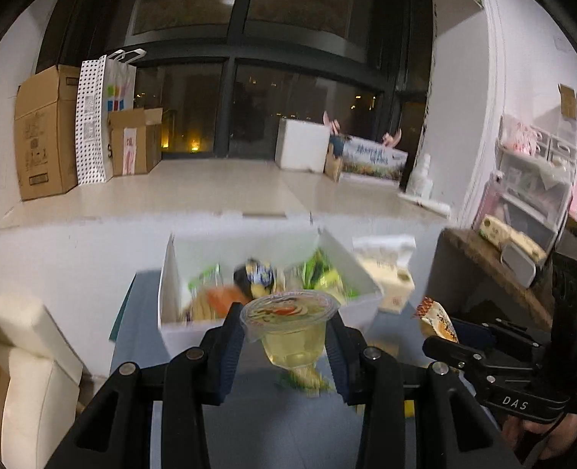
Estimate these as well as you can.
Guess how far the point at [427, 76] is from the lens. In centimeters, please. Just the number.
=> 72.3
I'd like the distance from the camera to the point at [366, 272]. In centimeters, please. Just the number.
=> 34.0
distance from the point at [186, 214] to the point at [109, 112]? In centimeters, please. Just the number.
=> 48.3
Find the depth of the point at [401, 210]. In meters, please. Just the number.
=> 0.636
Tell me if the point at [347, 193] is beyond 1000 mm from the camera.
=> nope
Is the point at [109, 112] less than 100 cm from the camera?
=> yep
